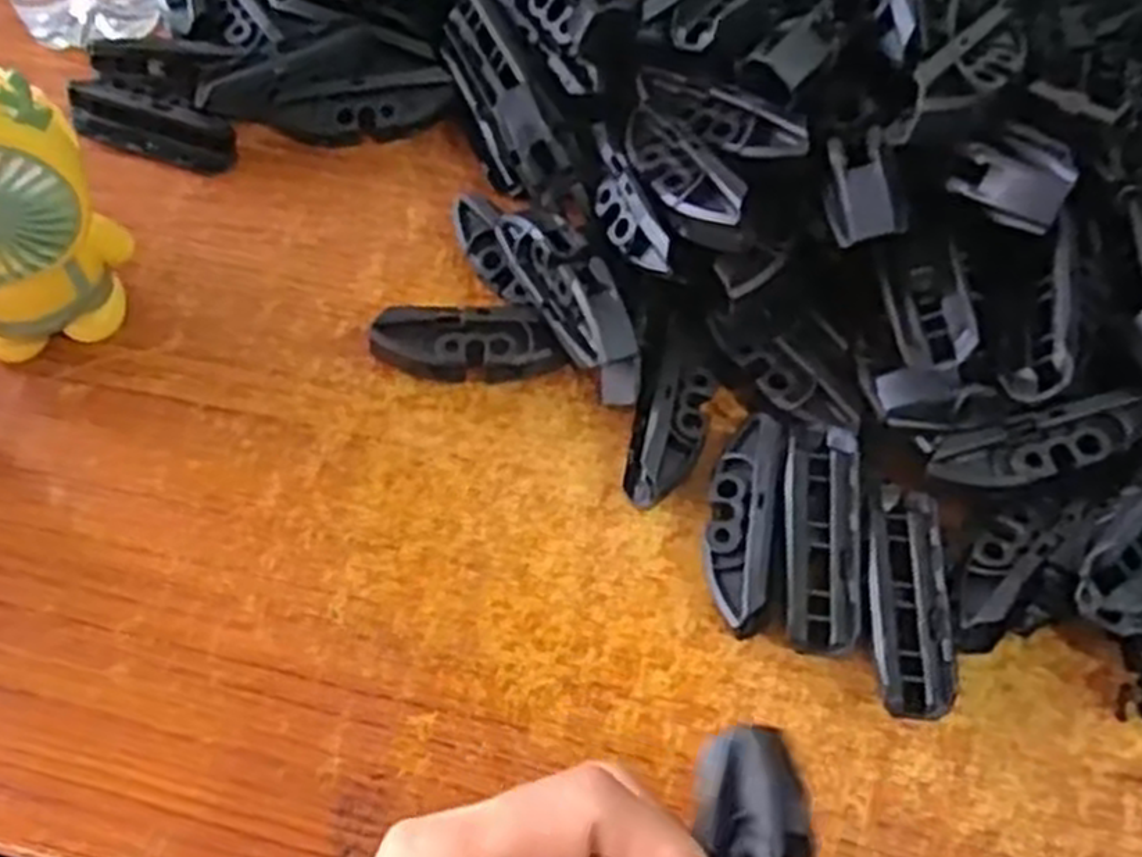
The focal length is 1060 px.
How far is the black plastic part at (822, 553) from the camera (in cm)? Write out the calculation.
Edges: (822, 427), (822, 655)
Actual size ≈ 7.1 cm
Size in the image = 655 - 427 = 228 px
Depth = focal length * actual size / size in the image = 1060 * 7.1 / 228 = 33.0 cm
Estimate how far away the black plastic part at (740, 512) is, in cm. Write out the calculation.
Edges: (754, 413), (737, 637)
Actual size ≈ 7.0 cm
Size in the image = sqrt((754 - 737)^2 + (637 - 413)^2) = 225 px
Depth = focal length * actual size / size in the image = 1060 * 7.0 / 225 = 33.0 cm
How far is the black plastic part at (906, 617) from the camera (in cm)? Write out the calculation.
Edges: (897, 485), (920, 719)
Actual size ≈ 7.1 cm
Size in the image = sqrt((920 - 897)^2 + (719 - 485)^2) = 235 px
Depth = focal length * actual size / size in the image = 1060 * 7.1 / 235 = 32.0 cm
